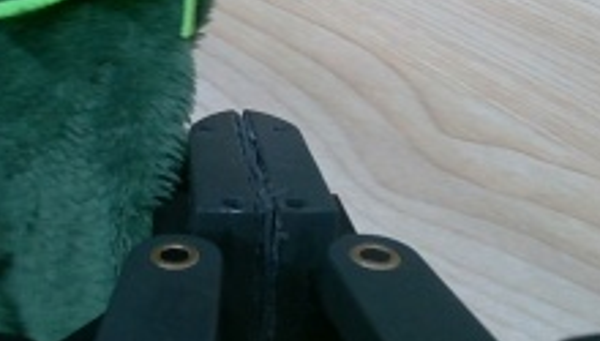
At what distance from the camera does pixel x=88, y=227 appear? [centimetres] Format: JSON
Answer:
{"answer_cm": 9.9}
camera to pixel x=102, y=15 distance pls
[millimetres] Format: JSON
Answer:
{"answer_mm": 101}
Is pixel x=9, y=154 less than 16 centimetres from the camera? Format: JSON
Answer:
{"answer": true}
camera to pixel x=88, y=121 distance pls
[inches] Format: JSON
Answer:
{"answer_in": 4.0}
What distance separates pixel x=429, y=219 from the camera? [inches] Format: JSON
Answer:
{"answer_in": 6.6}
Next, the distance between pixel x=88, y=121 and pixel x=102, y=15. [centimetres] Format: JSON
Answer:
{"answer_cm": 1.9}
